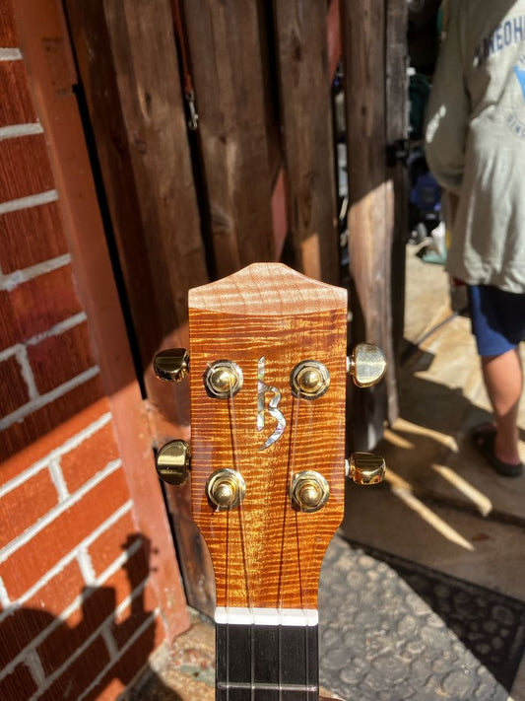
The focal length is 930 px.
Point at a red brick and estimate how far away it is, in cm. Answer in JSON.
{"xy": [76, 629], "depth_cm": 107.0}
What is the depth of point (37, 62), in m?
0.932
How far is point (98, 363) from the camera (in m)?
1.048
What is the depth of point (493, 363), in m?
1.356
